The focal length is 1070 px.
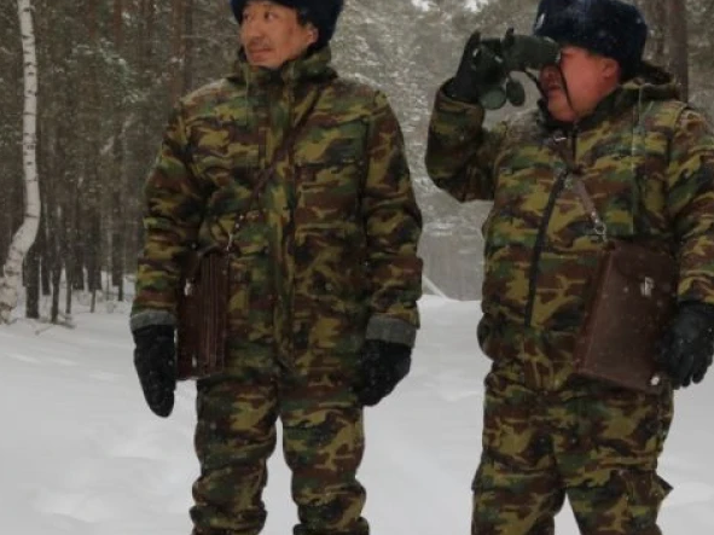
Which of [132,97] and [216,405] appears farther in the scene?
[132,97]

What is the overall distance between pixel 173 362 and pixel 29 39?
1428 cm

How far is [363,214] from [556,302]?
702 mm

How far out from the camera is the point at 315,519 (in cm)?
351

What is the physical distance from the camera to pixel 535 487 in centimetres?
337

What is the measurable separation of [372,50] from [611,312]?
41107 millimetres

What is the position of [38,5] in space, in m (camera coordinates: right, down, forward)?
(-5.56, -4.56, 19.04)

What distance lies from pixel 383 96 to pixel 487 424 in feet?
3.76

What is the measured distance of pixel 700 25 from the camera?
2217 cm

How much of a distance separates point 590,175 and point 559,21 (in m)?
0.52

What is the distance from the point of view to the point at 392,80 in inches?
1756

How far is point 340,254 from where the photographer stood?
3.51 meters

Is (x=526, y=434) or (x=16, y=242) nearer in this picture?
(x=526, y=434)

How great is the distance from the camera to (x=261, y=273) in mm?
3474

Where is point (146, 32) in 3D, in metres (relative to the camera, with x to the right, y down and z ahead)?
(-4.43, -4.94, 22.97)

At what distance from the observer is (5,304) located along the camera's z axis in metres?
17.0

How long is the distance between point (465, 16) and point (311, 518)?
119 feet

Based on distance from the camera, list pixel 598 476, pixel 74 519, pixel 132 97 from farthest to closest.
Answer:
pixel 132 97
pixel 74 519
pixel 598 476

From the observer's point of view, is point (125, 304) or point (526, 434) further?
point (125, 304)

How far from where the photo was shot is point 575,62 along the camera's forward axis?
3.51 m

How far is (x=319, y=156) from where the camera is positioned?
11.5 ft

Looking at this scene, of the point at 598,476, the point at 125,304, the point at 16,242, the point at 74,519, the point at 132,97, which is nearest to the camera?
the point at 598,476

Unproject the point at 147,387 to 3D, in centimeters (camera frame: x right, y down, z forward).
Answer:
(-68, 39, 348)
